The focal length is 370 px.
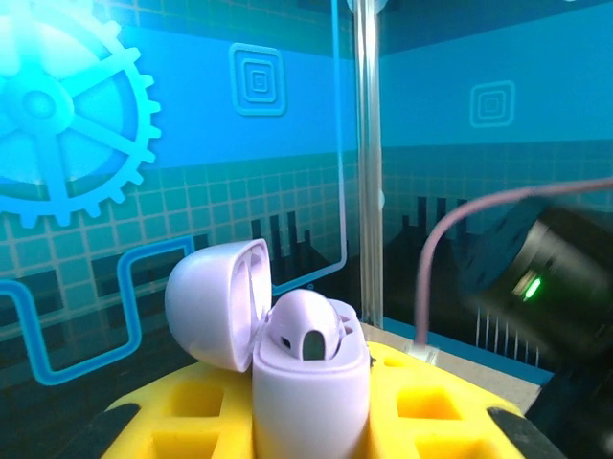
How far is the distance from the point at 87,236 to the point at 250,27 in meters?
0.421

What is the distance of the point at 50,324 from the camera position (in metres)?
0.465

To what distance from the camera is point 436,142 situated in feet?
2.441

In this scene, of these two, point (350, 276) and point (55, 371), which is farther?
point (350, 276)

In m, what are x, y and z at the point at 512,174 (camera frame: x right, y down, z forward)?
(0.365, -0.096, 0.655)

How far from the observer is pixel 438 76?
71.5 centimetres

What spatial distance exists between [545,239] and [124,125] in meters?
0.509

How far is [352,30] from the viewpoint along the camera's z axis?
0.783m

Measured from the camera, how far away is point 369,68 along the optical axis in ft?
2.596

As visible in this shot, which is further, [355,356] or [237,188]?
[237,188]

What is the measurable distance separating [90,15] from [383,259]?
715 mm

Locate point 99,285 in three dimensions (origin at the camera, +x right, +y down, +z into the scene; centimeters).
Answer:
(-28.1, 7.7, 50.2)

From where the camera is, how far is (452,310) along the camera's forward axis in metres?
0.794

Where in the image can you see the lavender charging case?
(308, 392)

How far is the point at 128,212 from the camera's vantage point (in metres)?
0.519

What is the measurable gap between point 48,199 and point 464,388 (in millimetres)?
521

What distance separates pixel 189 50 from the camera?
1.814ft
